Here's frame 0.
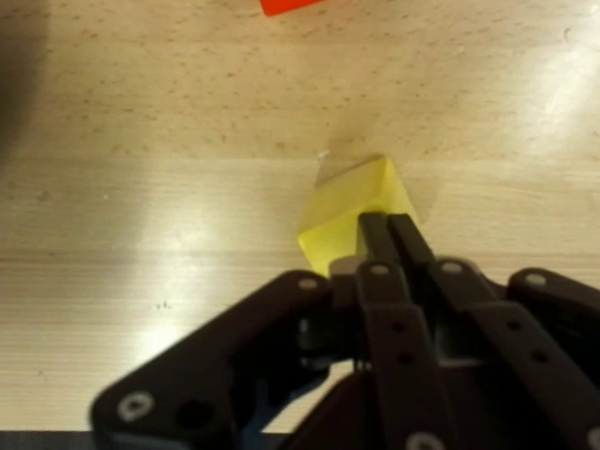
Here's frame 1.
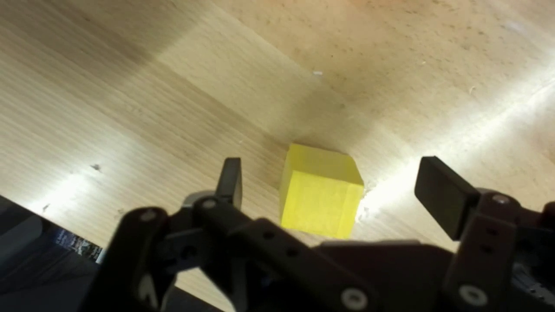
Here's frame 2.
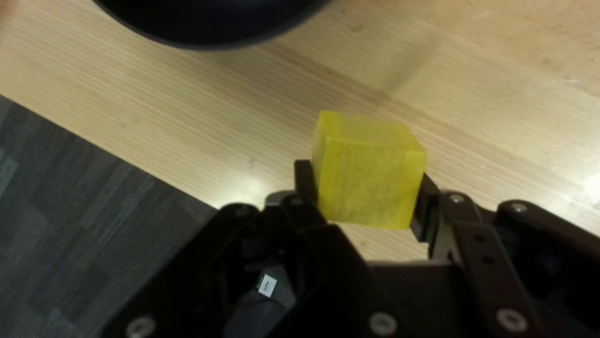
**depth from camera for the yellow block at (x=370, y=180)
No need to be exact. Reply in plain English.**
Approximately 14 centimetres.

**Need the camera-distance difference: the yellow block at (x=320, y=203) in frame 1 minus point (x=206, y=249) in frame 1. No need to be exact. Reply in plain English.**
About 4 centimetres further away.

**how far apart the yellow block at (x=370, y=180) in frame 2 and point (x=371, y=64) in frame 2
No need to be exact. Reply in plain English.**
Around 9 centimetres, point to point.

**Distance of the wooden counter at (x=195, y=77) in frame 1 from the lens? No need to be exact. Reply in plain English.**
18 centimetres, roughly.

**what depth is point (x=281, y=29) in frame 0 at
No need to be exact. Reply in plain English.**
17 centimetres or so.

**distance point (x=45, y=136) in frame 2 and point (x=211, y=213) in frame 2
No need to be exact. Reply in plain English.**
About 76 centimetres apart.

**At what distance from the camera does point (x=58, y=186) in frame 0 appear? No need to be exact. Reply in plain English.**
Looks like 20 centimetres.

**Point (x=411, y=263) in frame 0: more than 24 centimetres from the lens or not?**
No

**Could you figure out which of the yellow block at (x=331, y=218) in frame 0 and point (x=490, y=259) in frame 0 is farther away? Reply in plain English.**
Point (x=490, y=259) in frame 0 lies farther out.

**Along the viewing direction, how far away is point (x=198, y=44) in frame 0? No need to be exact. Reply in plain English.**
Estimated at 17 centimetres.

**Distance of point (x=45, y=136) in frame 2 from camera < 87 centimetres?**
No

